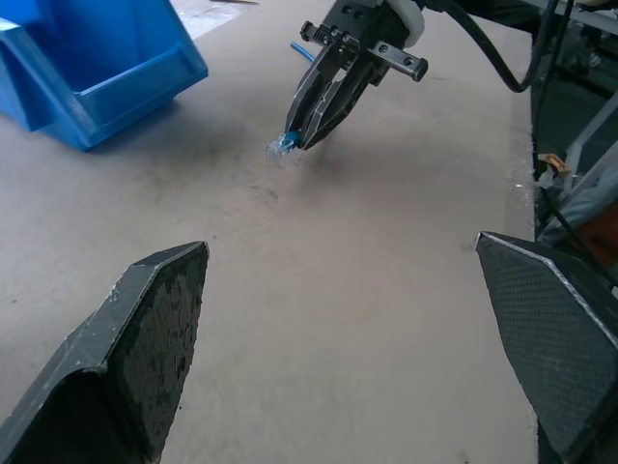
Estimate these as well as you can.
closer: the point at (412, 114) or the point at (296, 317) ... point at (296, 317)
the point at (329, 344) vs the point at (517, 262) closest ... point at (517, 262)
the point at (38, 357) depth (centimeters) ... 16
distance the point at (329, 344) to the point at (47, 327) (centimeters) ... 13
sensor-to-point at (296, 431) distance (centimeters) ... 16
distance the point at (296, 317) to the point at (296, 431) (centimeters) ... 5
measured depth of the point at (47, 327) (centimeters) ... 17
